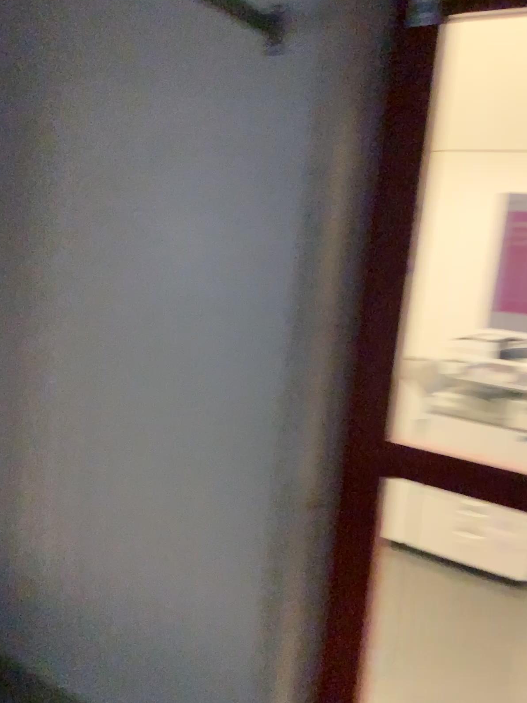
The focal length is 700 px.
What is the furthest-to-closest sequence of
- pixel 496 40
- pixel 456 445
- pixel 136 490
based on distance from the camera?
pixel 496 40, pixel 456 445, pixel 136 490

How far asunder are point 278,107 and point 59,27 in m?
0.76

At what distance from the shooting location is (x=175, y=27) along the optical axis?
175cm

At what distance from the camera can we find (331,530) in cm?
175

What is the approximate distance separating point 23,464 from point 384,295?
4.16 feet

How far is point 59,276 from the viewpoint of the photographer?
2.04 metres

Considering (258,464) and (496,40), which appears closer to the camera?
(258,464)

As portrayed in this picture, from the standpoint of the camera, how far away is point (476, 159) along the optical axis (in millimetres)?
4021

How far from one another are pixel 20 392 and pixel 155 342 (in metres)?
0.57

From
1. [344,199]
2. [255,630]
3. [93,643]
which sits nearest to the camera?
[344,199]

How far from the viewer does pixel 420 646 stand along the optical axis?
2805 mm

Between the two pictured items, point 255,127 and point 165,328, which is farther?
point 165,328

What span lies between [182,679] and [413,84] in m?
1.65

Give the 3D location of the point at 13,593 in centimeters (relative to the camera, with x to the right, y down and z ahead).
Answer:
(-82, 79, 227)

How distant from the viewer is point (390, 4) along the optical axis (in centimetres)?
158

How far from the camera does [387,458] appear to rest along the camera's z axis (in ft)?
5.46

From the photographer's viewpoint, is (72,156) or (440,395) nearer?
(72,156)

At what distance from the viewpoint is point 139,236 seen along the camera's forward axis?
1.87 metres

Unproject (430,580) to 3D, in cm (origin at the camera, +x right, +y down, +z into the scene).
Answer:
(82, 112, 340)

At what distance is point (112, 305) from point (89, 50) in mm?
685

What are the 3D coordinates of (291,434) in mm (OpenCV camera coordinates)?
(67, 199, 1671)

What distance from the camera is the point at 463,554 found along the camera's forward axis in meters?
3.46

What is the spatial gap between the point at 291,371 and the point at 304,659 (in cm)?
79
